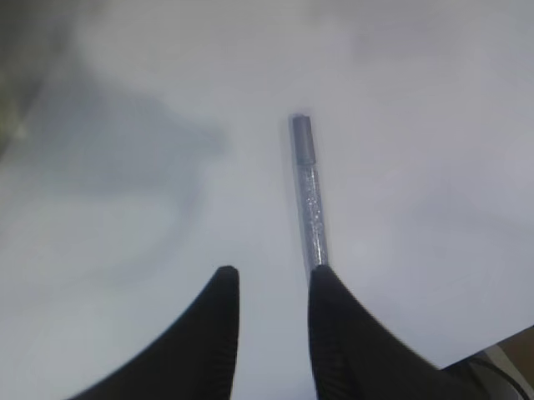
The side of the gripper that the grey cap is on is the right.
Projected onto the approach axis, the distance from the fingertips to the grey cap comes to 16.2 cm.
